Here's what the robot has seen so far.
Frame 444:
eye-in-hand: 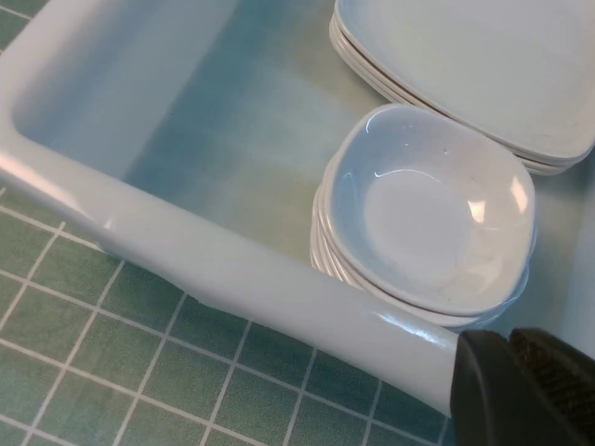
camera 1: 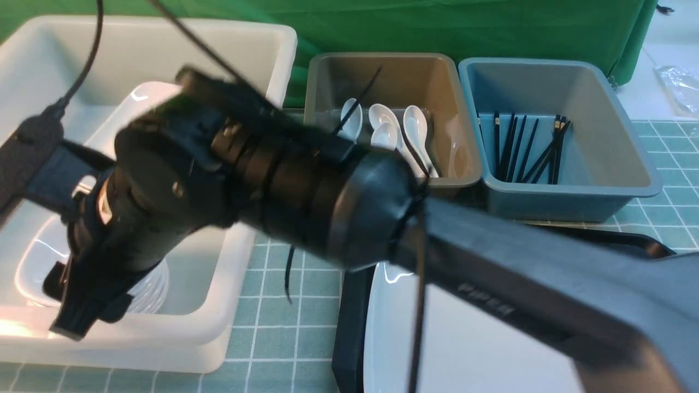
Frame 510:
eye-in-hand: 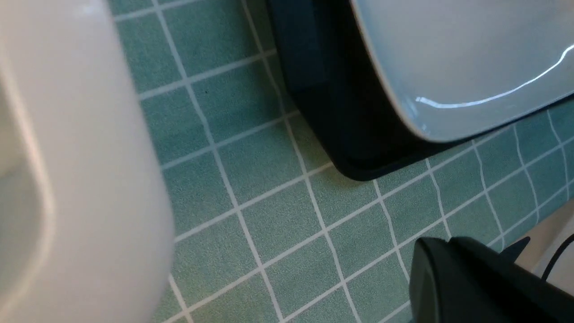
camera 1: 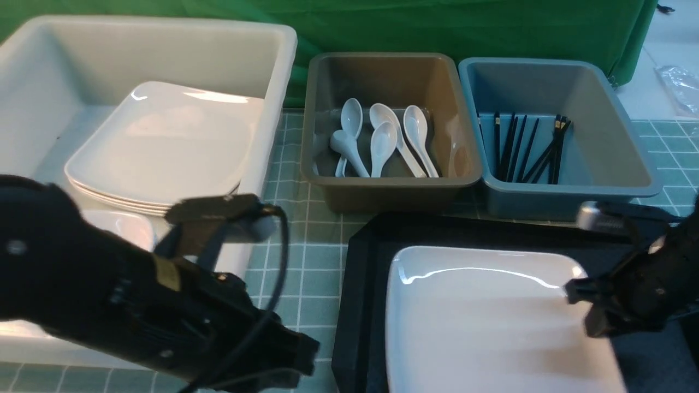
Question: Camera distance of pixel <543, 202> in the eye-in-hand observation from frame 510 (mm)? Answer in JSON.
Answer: {"answer_mm": 365}

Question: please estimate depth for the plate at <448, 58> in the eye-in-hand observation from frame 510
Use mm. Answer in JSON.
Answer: {"answer_mm": 298}

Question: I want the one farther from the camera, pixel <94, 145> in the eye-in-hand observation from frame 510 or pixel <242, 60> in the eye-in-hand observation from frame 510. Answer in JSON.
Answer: {"answer": "pixel <242, 60> in the eye-in-hand observation from frame 510"}

